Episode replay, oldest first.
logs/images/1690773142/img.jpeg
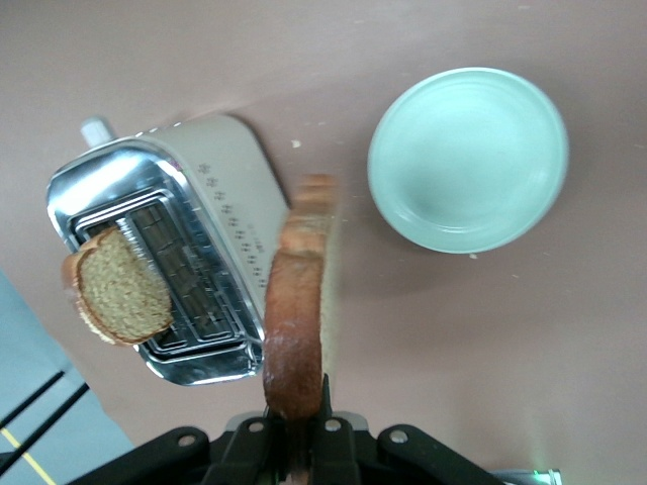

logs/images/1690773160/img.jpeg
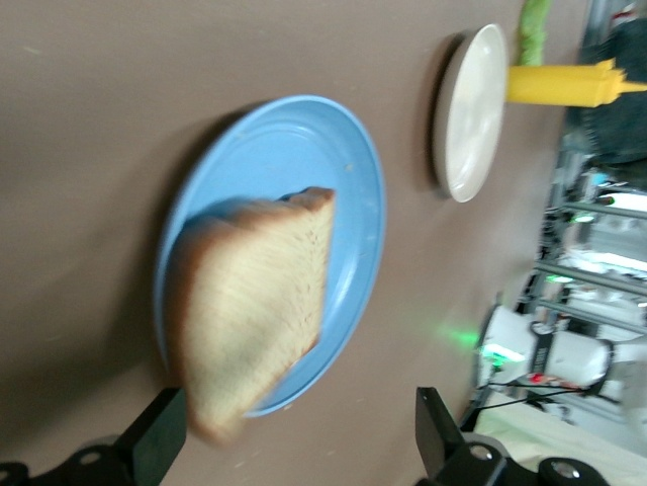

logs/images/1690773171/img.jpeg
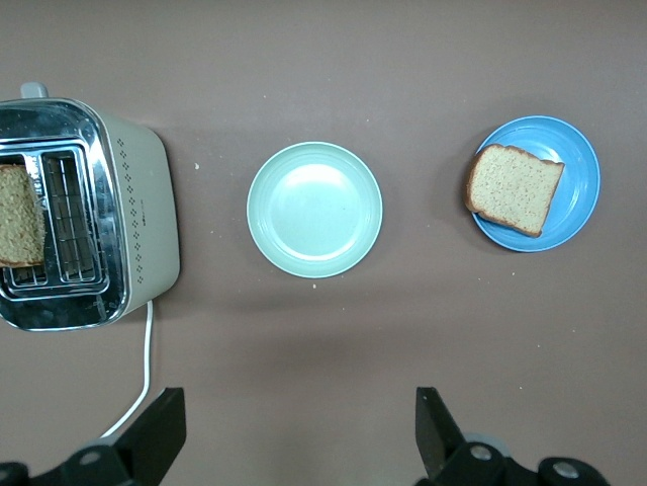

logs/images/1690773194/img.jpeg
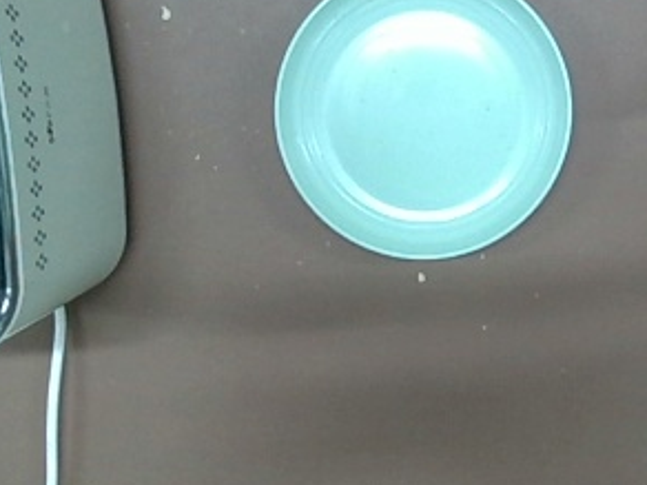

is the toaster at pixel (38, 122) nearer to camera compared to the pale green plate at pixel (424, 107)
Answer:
Yep.
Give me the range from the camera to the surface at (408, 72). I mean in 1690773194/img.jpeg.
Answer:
Close to 0.574 m.
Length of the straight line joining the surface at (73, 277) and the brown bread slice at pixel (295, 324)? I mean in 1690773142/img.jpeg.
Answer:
About 0.274 m apart.
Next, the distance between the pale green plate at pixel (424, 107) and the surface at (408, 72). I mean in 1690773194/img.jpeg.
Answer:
Around 0.026 m.
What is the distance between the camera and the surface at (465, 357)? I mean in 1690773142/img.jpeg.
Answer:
I'd estimate 0.540 m.
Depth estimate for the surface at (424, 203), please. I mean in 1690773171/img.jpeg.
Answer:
Somewhere near 0.595 m.
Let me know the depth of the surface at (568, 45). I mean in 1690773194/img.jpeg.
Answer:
I'd estimate 0.565 m.
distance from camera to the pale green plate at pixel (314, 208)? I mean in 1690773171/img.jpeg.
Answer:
Looks like 0.586 m.
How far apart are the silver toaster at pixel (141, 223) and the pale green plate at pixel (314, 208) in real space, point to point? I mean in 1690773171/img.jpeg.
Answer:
That's roughly 0.239 m.
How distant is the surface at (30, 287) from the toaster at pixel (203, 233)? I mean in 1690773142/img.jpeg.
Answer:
Somewhere around 0.519 m.
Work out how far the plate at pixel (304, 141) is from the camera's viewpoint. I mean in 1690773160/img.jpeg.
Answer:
Estimated at 0.249 m.
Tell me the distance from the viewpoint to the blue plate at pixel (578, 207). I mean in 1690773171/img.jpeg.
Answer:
About 0.581 m.
